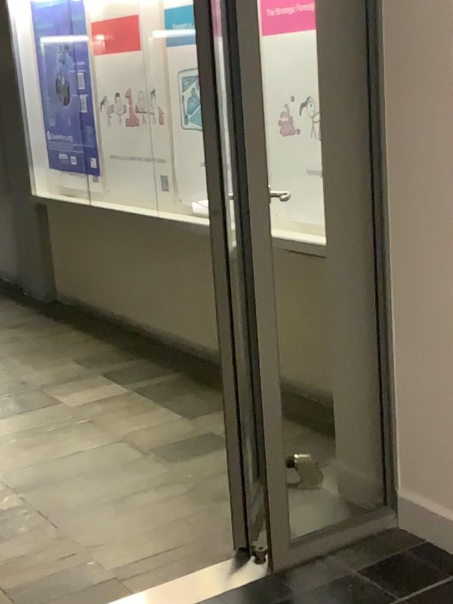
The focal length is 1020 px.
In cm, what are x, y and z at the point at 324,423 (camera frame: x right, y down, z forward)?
(41, 50, 425)

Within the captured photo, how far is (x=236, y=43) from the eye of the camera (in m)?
2.86

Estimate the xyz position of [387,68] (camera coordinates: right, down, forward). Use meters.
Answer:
(0.48, -0.70, 3.05)

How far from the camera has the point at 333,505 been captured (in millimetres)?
3496

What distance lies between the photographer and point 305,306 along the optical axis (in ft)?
14.6

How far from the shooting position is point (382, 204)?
323 centimetres

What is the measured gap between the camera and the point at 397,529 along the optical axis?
11.0 ft

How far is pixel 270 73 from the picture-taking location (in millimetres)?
4169

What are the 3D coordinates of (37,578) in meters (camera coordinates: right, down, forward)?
(-0.58, 0.85, 3.18)

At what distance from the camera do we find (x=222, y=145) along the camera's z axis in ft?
9.51

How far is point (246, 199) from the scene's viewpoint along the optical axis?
2883 millimetres

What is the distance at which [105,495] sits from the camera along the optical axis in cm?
377
